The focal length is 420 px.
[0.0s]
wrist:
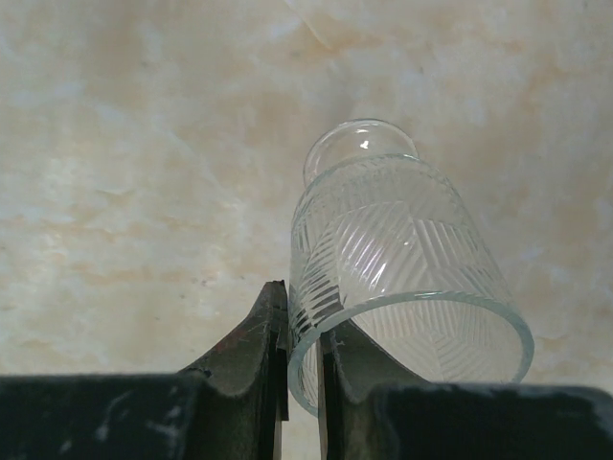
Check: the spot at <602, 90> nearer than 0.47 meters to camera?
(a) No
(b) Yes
b
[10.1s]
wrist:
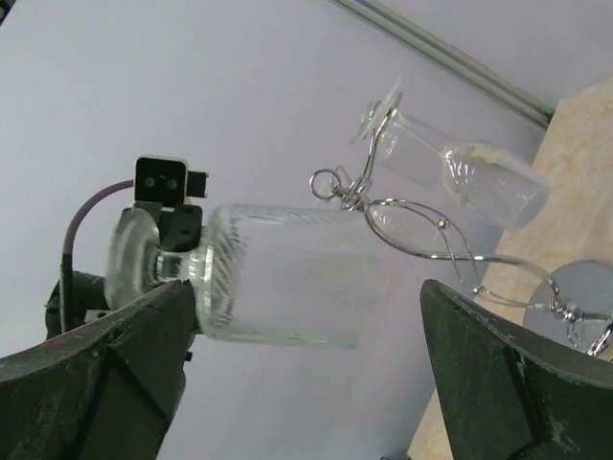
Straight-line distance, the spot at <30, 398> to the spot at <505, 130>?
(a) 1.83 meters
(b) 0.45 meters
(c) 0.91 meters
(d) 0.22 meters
c
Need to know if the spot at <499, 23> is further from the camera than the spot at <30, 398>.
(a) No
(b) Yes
b
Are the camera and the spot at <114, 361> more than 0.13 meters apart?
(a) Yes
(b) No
b
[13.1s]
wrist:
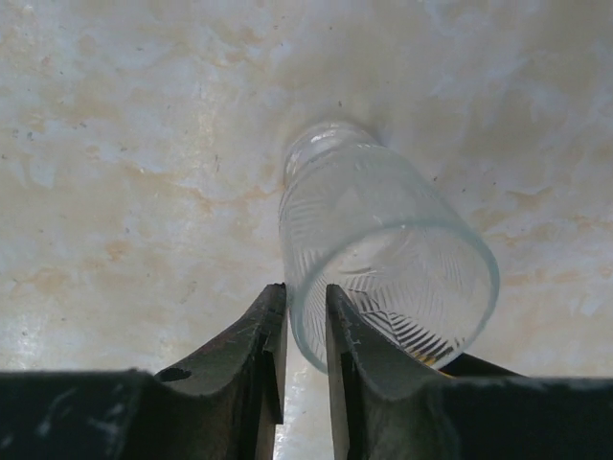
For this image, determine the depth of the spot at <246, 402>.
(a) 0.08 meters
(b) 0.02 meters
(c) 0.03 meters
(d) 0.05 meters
d
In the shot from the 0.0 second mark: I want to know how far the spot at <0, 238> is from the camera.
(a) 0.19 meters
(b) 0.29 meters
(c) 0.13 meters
b
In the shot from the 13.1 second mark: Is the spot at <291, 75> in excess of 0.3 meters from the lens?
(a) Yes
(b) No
b
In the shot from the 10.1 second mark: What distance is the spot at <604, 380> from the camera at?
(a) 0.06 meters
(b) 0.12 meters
a
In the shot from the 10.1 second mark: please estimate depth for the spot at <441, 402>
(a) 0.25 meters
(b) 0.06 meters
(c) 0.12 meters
c
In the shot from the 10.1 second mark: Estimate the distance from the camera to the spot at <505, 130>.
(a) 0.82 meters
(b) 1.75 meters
a
